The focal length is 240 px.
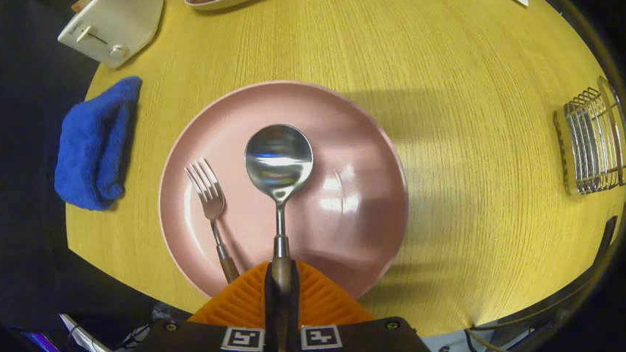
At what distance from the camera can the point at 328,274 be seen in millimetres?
147

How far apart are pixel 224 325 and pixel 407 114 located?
0.190 meters

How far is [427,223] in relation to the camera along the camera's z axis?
156mm

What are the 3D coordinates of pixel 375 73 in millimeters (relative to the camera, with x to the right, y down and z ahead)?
(55, -97, 179)

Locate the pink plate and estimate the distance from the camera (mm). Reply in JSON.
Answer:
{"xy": [351, 221], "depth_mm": 154}

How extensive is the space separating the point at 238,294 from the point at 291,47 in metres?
0.229

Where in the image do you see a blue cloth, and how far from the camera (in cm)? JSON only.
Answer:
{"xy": [94, 143], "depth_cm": 16.9}

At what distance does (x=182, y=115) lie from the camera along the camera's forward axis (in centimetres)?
20.5

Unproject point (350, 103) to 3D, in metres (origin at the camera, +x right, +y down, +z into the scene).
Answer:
(0.025, -0.053, 0.148)

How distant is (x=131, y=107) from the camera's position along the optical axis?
8.23 inches

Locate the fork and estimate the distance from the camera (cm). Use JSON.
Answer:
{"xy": [211, 206], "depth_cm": 16.9}

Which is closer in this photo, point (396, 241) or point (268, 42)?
point (396, 241)

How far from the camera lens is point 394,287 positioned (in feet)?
0.496

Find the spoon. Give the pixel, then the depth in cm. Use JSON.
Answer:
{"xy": [279, 163], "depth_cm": 14.1}

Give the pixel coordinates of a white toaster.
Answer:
[113, 19]

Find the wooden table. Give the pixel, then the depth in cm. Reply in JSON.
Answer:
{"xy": [454, 58], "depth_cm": 17.1}

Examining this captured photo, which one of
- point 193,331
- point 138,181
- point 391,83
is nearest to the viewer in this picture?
point 193,331

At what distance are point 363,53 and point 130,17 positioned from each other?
0.334 m

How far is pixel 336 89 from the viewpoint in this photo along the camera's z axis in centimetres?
18.2

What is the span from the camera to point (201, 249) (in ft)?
0.552

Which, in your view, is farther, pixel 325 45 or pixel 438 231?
pixel 325 45

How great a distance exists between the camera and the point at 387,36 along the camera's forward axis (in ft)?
0.606

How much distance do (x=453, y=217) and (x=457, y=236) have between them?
1.8 centimetres
